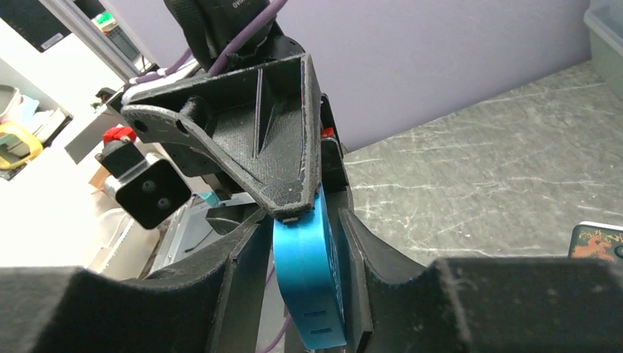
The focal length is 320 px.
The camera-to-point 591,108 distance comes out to 55.0 cm.
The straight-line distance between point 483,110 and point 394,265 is 69.6 cm.
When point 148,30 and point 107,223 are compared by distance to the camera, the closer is point 148,30.
